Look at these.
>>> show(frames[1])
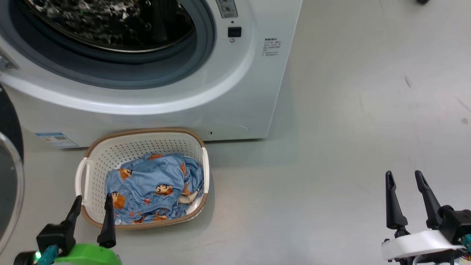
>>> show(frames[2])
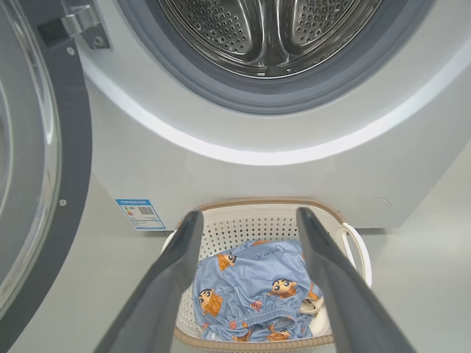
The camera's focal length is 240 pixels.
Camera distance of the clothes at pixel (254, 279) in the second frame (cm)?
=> 39.0
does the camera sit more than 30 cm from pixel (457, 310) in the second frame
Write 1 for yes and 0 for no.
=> 1
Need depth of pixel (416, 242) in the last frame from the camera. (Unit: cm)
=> 50.6
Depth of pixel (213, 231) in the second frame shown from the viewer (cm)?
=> 45.9
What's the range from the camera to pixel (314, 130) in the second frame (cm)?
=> 34.9
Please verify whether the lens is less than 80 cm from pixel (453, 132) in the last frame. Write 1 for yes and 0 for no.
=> 1
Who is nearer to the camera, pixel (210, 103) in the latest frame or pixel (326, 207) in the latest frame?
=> pixel (210, 103) in the latest frame
